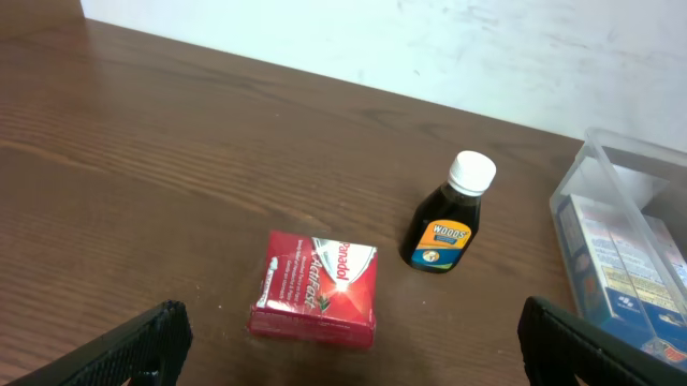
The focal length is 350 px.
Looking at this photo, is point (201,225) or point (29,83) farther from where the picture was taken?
point (29,83)
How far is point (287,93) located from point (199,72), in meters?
~0.139 m
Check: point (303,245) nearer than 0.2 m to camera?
no
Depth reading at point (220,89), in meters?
~0.499 m
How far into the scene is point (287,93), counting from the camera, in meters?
~0.525 m
